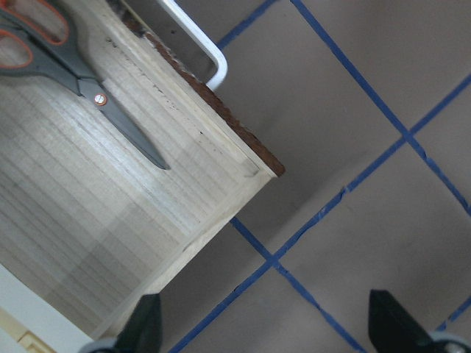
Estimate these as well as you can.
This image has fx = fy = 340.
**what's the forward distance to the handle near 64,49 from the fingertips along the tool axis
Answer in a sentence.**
The axial distance from the jaws to the handle near 64,49 is 0.139 metres.

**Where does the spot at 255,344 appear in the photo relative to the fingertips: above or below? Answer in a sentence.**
In the photo, the spot at 255,344 is below the fingertips.

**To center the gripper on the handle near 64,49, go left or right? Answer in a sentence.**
To center on the handle near 64,49, the arm must translate left.

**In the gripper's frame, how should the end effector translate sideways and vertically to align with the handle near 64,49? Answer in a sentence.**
It's 0.157 metres to the left and 0.153 metres up in the gripper's frame.

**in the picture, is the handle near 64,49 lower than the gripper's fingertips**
No.

